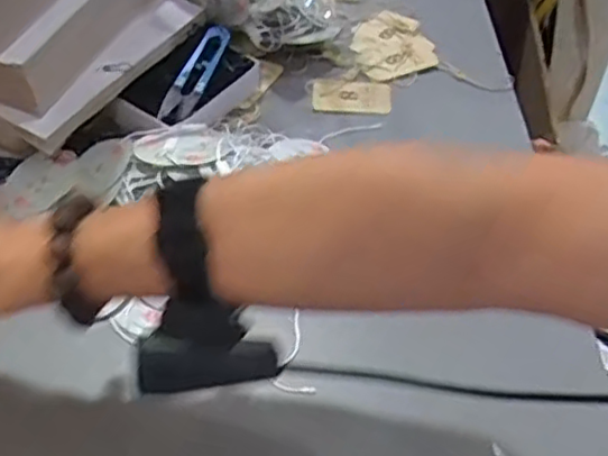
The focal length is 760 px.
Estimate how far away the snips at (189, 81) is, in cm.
59.5
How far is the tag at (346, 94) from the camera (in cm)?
63.2
